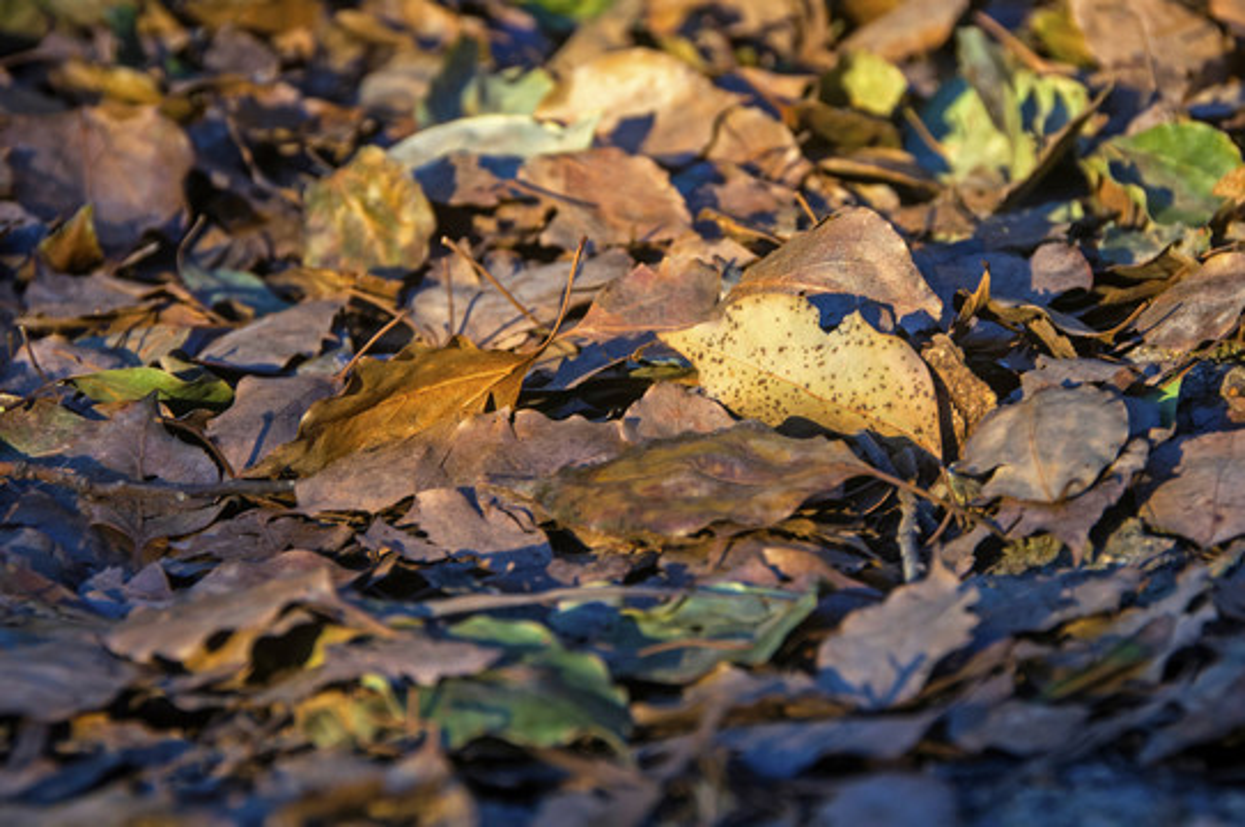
1. What is the longest dimension of the brown leaf at <697, 483>? Answer in inches. Return JSON.
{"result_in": 2.7}
